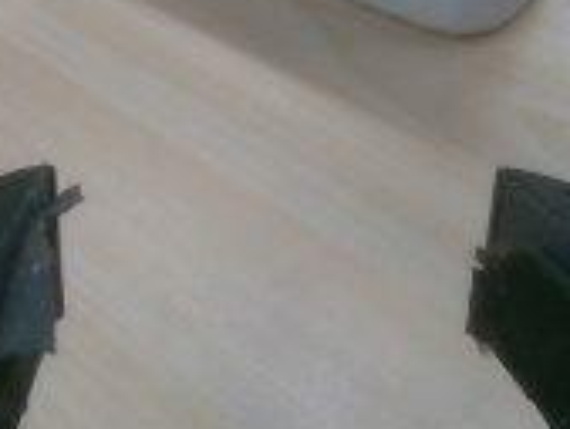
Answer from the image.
[request] Tell me how far into the scene the spot at pixel [332, 329] sits, measured from the camera.
[reply] 17.8 centimeters
[request] camera to the spot at pixel [379, 96] distance pls
[reply] 21.6 centimeters
[request] What's the distance from my viewpoint to the spot at pixel [227, 217]?
[reply] 19.6 centimeters
